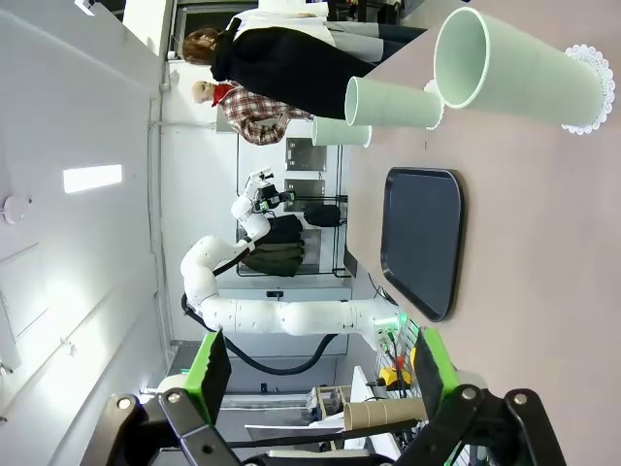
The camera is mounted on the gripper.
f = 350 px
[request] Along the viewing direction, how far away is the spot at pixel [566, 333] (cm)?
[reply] approximately 29.9cm
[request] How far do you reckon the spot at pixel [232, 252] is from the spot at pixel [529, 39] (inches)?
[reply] approximately 46.2in
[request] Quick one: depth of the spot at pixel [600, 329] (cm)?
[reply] approximately 25.1cm
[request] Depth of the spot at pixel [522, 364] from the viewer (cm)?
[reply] approximately 36.4cm
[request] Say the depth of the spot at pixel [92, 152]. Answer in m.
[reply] approximately 2.620m
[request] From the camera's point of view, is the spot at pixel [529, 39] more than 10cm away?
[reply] yes
